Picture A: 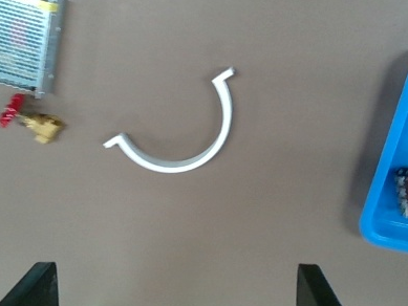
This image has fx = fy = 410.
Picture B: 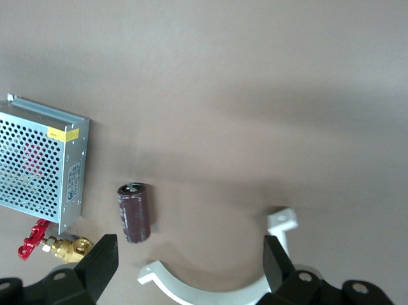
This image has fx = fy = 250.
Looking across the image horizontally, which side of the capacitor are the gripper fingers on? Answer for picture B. right
